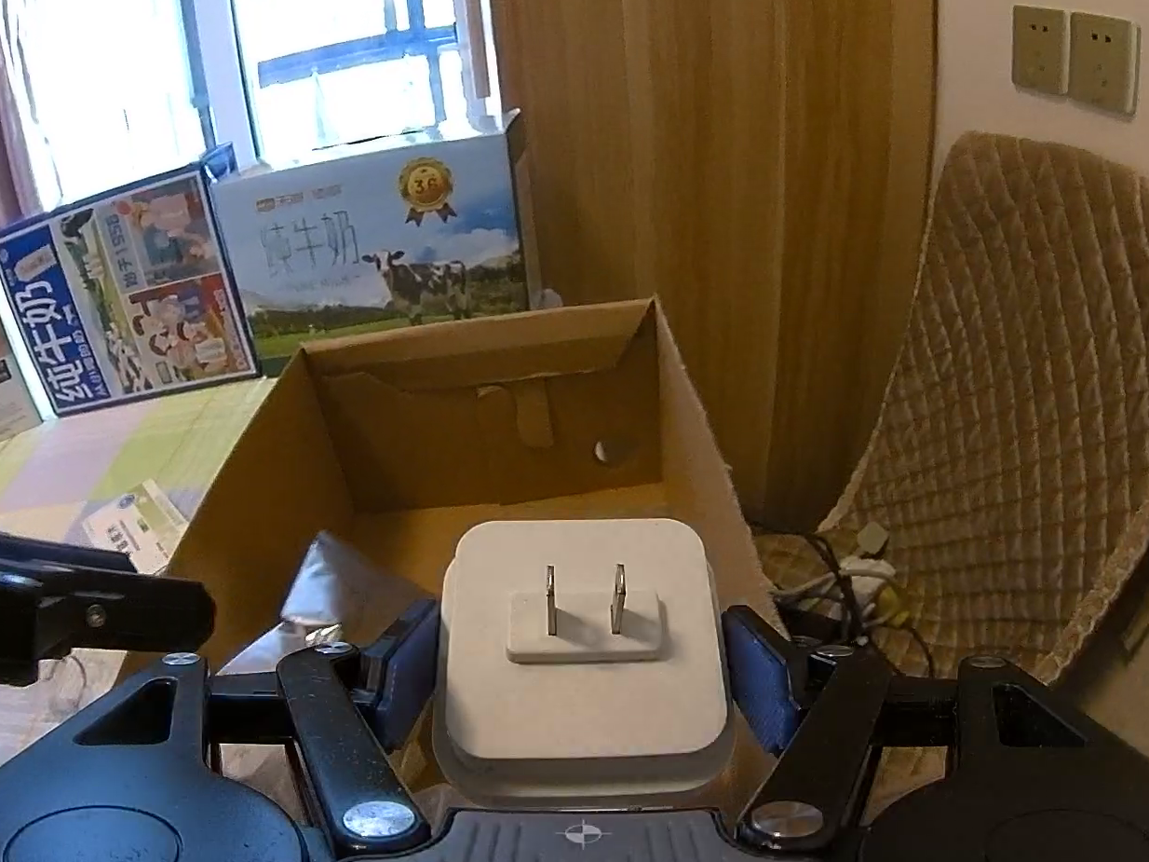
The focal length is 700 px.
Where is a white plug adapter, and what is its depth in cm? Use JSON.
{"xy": [586, 695], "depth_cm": 11.3}
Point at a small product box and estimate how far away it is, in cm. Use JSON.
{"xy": [120, 292], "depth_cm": 56.2}
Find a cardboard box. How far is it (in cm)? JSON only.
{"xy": [405, 228], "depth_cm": 55.7}
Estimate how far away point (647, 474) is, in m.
0.445
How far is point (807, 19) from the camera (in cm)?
61.1
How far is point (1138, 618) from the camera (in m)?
0.465
